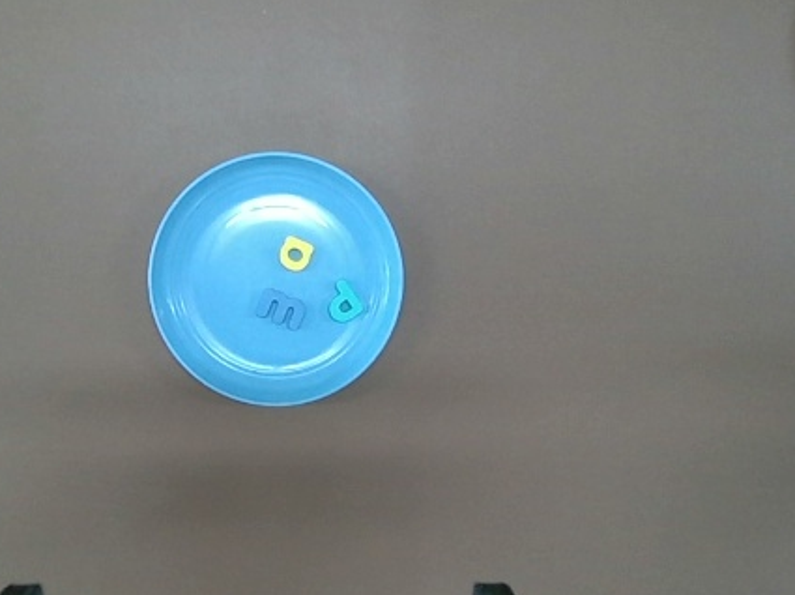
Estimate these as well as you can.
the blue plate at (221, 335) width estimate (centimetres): 19.8
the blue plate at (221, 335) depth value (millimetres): 582
